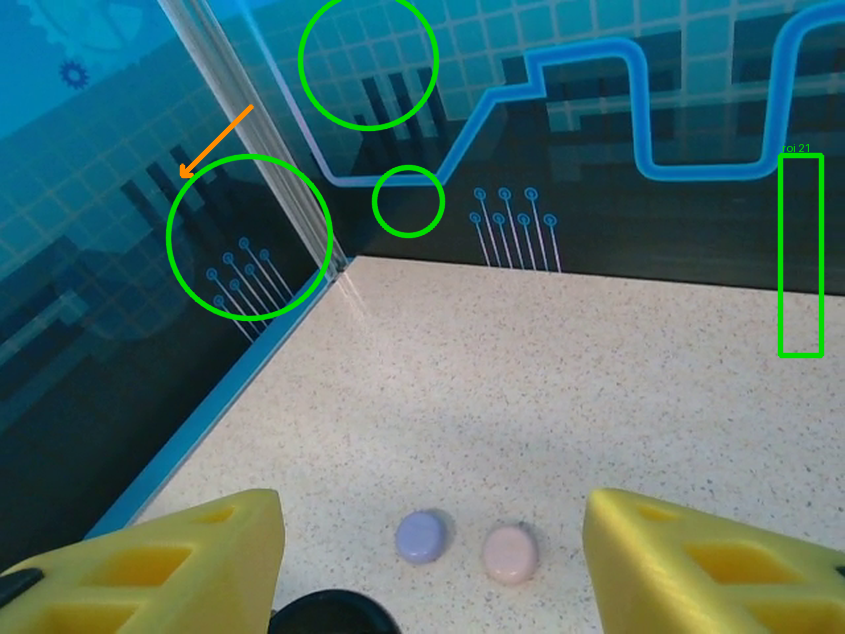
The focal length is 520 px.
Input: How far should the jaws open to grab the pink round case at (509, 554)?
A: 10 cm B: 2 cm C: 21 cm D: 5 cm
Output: D
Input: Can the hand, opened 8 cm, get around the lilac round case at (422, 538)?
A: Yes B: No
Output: A
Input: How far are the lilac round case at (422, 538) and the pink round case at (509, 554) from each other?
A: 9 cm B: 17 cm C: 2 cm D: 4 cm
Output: A
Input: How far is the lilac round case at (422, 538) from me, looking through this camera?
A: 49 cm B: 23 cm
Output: A
